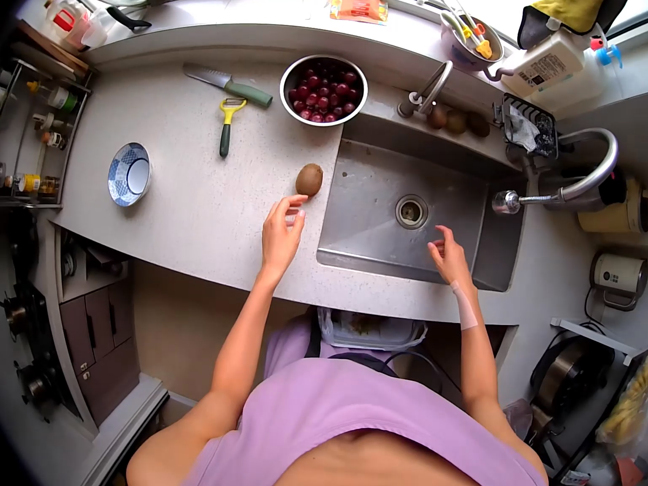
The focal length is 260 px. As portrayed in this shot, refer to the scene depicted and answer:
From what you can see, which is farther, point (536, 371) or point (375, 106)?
point (536, 371)

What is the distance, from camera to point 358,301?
1.894ft

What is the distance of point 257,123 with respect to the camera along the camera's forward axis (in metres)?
0.523

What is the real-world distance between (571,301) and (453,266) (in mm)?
668

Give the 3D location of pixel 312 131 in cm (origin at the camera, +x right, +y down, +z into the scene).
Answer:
(-2.8, -24.0, 52.7)

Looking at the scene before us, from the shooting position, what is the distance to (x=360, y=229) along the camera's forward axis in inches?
30.71

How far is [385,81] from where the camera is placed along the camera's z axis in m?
0.507

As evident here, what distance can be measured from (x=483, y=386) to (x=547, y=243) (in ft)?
1.800

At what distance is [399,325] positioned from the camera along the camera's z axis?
82.5cm

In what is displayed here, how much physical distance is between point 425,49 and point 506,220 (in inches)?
22.06

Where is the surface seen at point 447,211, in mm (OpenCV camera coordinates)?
(417, -105, 804)

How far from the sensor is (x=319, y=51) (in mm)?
459

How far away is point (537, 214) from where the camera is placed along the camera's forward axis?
57.0 cm

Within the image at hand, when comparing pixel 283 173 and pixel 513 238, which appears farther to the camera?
pixel 513 238

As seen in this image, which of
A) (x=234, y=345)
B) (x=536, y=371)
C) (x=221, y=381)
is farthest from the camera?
(x=536, y=371)

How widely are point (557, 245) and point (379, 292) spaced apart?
2.045ft

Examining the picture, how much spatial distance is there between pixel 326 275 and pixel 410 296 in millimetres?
204

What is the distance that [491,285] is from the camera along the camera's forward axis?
2.229 ft

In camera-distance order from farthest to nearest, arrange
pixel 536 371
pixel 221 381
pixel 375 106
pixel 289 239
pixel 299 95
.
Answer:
1. pixel 536 371
2. pixel 375 106
3. pixel 299 95
4. pixel 289 239
5. pixel 221 381

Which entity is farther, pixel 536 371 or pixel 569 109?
pixel 536 371

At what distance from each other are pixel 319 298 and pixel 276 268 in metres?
0.195

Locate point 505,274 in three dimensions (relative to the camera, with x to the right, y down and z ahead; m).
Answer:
(0.540, 0.099, 0.636)

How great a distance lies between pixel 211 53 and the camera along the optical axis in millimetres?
473
